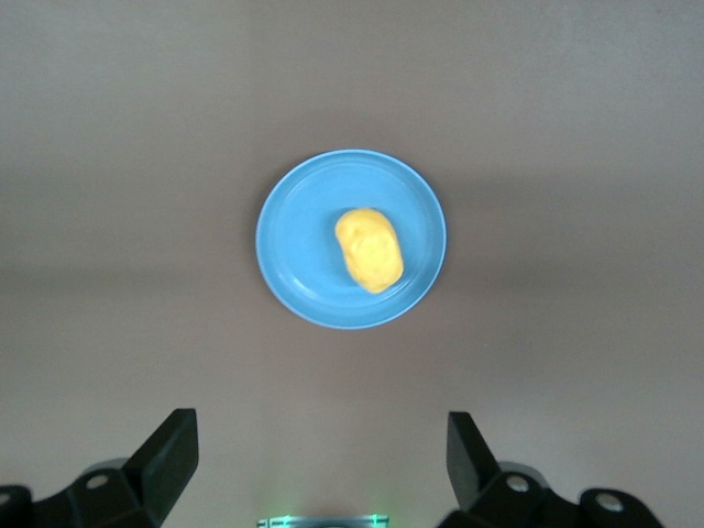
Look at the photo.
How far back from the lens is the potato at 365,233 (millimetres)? ~419 mm
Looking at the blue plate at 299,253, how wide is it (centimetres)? ~19.9 cm
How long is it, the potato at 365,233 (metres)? ~0.086 m
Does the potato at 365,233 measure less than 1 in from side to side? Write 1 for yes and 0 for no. 0
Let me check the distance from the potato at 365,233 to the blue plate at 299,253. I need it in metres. ~0.083 m
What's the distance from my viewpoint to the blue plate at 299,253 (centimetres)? ~46.1 cm
